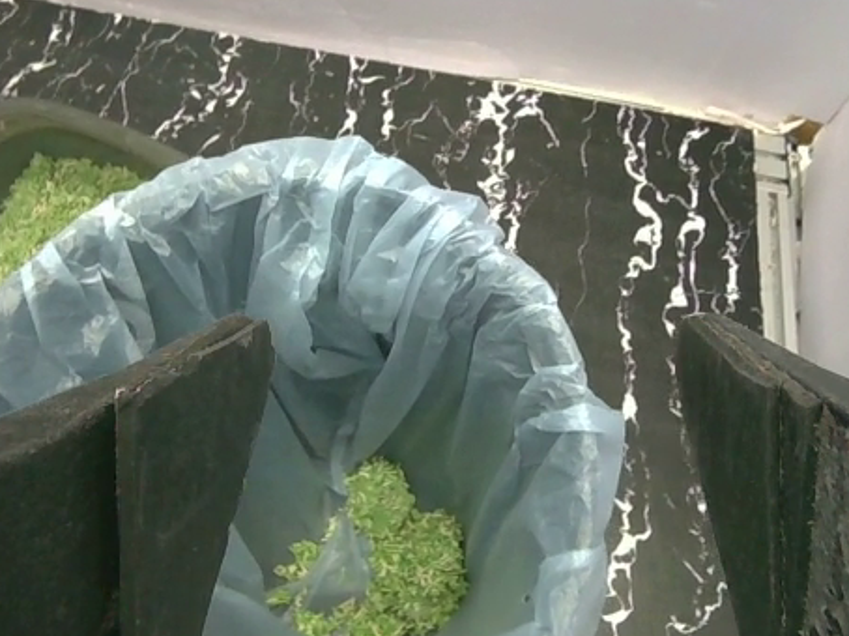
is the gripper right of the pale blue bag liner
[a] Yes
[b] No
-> a
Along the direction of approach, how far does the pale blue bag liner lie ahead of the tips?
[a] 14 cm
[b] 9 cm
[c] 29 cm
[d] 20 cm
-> b
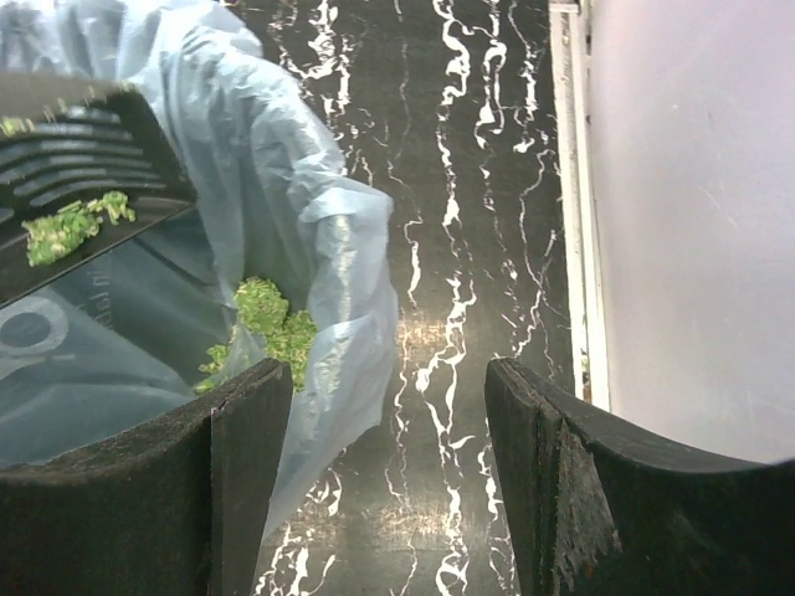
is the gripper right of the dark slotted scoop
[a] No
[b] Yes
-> b
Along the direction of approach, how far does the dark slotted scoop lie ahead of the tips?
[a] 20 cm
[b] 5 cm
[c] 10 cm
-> b
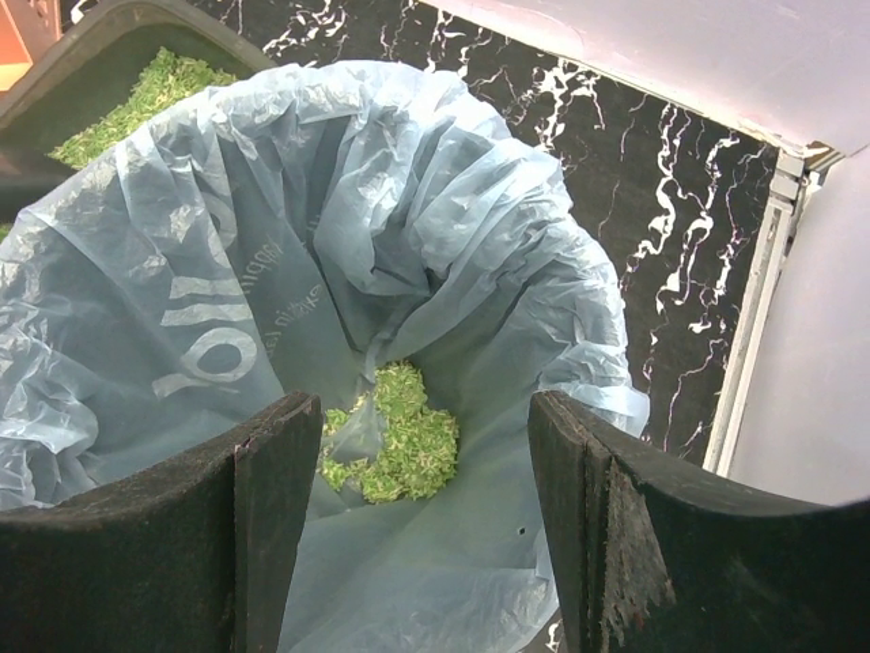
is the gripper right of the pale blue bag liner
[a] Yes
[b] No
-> a
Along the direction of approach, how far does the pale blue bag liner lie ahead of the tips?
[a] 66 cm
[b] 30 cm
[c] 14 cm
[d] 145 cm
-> c
